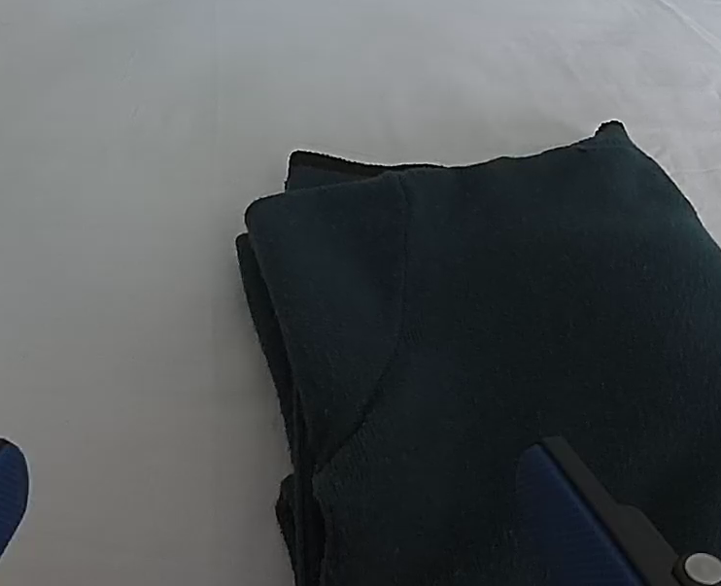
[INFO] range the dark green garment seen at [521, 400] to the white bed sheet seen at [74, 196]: 11.6 inches
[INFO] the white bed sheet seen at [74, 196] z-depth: 13.7 inches
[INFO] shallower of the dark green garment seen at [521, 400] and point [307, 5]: the dark green garment seen at [521, 400]
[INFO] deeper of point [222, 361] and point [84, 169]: point [84, 169]
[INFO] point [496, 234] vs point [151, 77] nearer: point [496, 234]
